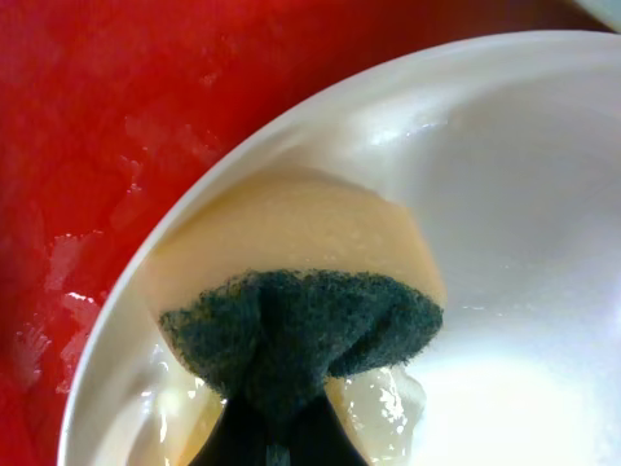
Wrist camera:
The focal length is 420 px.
camera depth of pixel column 12, row 231:
9cm
real distance pixel column 515, row 67 to pixel column 335, row 212:
5cm
Euclidean pixel column 12, row 231–pixel column 87, row 392:
4cm
pixel column 387, row 369 distance from viewpoint:
10cm
